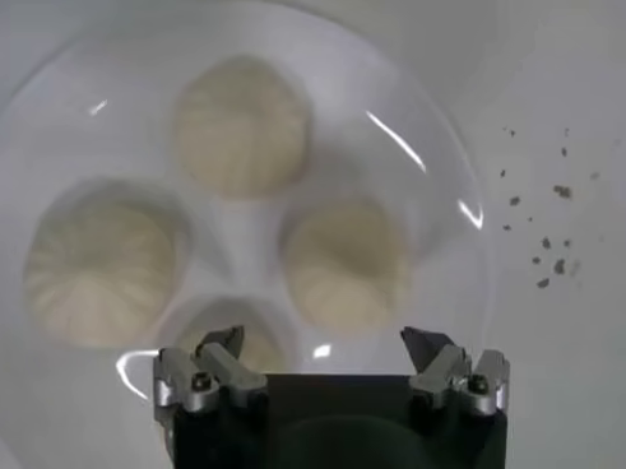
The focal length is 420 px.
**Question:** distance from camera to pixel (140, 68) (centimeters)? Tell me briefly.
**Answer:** Pixel (140, 68) sits about 24.8 centimeters away.

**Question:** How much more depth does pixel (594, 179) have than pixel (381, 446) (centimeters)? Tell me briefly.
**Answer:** By about 19.5 centimeters.

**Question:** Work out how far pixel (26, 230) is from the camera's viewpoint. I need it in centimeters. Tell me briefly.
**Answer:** Approximately 23.9 centimeters.

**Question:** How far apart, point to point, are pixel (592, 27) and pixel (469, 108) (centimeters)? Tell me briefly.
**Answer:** I'd say 12.4 centimeters.

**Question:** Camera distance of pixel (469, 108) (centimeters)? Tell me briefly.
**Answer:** Roughly 30.5 centimeters from the viewpoint.

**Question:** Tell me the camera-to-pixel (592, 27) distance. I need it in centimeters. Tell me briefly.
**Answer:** Maybe 32.4 centimeters.

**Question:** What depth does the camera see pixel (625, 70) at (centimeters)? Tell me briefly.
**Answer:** 32.8 centimeters from the camera.

